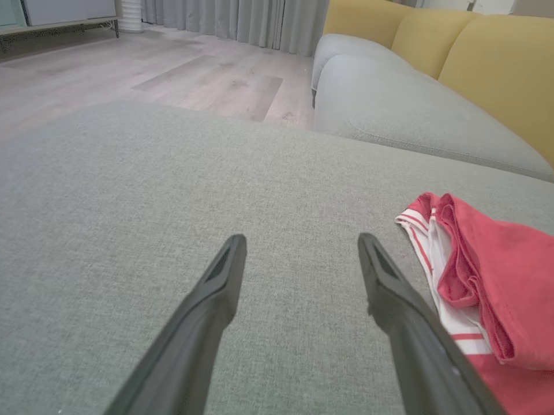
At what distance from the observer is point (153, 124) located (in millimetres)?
377

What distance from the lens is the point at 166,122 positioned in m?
0.389

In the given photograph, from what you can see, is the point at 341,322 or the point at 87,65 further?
the point at 87,65

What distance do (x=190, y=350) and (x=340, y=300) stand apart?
14.3 centimetres

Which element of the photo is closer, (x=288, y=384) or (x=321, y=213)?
(x=288, y=384)

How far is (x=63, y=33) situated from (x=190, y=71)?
128.7cm

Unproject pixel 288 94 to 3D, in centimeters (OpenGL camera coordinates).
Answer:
(7.8, 75.7, -192.1)

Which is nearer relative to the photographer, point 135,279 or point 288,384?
point 288,384

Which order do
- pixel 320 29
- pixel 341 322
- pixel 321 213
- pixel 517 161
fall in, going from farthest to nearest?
pixel 320 29 > pixel 517 161 > pixel 321 213 > pixel 341 322

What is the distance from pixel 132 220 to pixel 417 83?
3.411 feet

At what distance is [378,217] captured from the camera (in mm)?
259

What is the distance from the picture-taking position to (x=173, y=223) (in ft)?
0.744

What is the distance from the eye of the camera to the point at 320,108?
103.3cm

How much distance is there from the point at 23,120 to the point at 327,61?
1.388 metres

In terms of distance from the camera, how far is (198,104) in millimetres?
1510

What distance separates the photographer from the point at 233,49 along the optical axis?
2.898 metres

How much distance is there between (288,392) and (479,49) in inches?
58.74

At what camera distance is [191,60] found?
2249 mm

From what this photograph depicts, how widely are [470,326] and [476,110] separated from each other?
90.2cm

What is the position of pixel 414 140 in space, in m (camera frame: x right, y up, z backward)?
(0.297, 0.146, -0.592)

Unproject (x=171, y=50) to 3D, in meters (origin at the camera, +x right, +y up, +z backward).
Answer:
(-0.868, 1.296, -2.420)

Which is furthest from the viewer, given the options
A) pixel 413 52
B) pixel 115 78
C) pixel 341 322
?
pixel 413 52

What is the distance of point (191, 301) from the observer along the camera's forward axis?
7.4 centimetres
